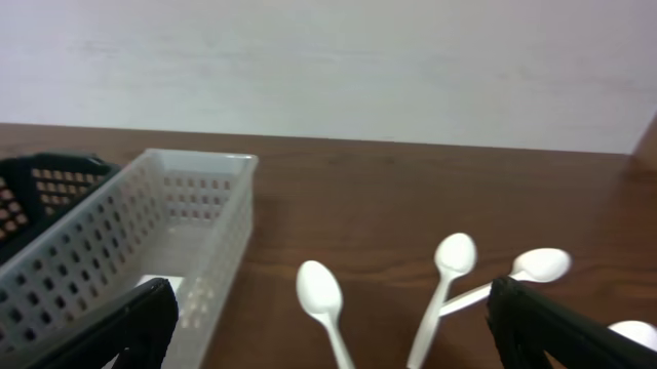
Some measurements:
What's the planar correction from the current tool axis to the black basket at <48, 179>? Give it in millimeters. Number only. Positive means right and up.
-287, -67
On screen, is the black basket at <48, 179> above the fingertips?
yes
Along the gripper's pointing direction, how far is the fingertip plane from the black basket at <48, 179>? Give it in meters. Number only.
0.237
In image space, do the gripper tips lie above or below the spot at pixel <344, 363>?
above
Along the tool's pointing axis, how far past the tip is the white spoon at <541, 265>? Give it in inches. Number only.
7.8
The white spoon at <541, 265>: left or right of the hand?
right
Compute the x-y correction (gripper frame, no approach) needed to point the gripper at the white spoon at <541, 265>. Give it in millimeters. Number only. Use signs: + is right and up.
217, -143
